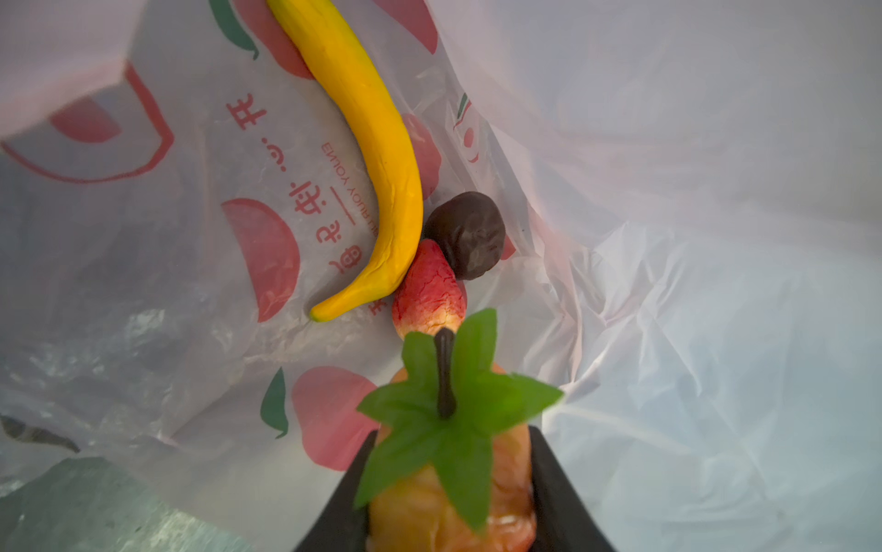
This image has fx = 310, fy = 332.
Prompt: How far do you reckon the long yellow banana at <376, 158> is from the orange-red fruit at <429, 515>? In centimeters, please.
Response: About 17.9 cm

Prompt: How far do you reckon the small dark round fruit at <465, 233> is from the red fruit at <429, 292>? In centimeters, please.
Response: About 4.9 cm

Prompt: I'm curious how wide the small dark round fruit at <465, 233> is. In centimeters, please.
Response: About 5.8 cm

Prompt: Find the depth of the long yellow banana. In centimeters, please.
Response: About 19.6 cm

